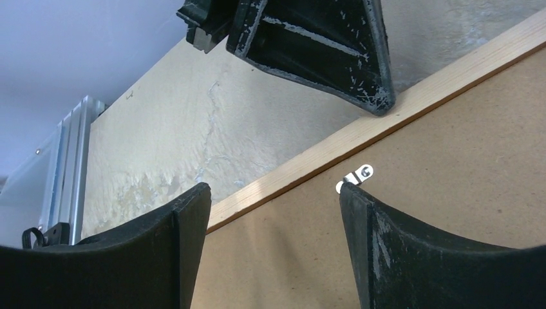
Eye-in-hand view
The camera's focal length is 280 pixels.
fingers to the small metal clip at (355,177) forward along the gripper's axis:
0.7 centimetres
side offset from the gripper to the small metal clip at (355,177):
4.5 centimetres to the right
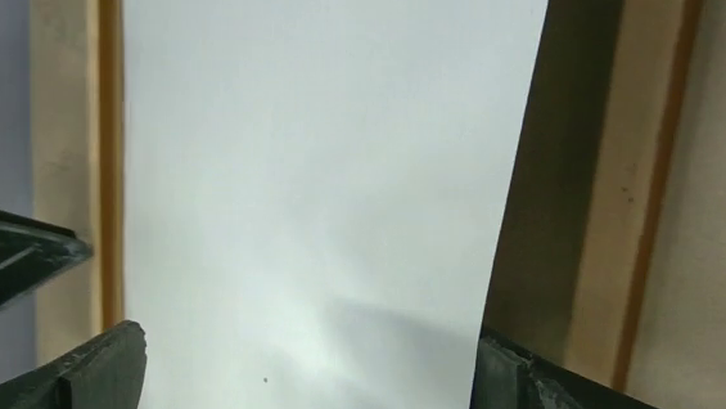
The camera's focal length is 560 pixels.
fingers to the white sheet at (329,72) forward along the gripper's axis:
13.0 centimetres
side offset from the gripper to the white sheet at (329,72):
1.2 centimetres to the right
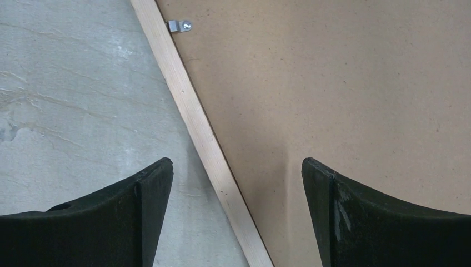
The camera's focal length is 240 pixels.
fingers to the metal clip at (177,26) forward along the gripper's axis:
8.5 centimetres
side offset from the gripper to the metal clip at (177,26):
4.2 centimetres to the left
